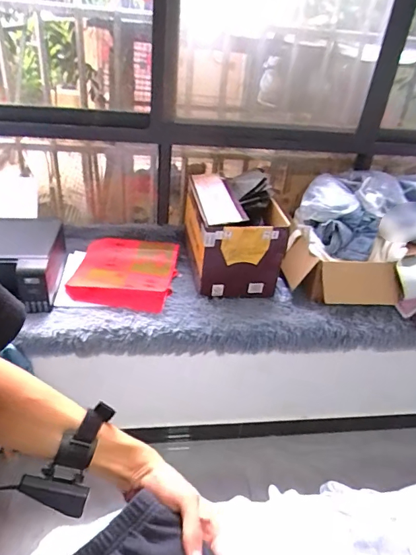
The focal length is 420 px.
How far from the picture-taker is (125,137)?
1487 mm

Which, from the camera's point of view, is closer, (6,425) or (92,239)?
(6,425)

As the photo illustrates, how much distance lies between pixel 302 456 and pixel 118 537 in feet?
4.667

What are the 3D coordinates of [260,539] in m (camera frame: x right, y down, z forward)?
(0.115, 0.572, 0.911)

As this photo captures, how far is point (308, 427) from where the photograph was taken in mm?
1669

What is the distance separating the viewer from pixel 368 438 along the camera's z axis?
66.98 inches

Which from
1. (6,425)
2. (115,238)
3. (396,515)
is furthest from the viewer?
(115,238)

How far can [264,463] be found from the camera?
5.486ft

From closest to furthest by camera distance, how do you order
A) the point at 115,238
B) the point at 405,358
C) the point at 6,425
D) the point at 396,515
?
1. the point at 6,425
2. the point at 396,515
3. the point at 405,358
4. the point at 115,238

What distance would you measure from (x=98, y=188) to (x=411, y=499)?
6.629 ft

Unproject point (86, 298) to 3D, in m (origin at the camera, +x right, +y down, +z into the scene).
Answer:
(-0.398, 0.068, 1.369)

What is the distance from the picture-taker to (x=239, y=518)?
3.132ft

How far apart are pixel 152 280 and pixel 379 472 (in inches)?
46.50

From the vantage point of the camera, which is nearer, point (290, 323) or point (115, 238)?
point (290, 323)

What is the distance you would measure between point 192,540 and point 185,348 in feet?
3.116

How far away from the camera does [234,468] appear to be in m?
1.675

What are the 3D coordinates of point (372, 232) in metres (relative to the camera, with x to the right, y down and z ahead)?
(0.555, -0.153, 1.408)

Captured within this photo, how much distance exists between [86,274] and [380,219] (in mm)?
1030

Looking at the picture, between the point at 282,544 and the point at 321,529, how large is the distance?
90 mm

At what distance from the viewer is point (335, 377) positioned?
1.609m

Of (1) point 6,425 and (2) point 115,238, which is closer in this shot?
(1) point 6,425

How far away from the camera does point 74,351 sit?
126.2 cm

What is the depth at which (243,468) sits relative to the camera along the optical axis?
1.674 meters
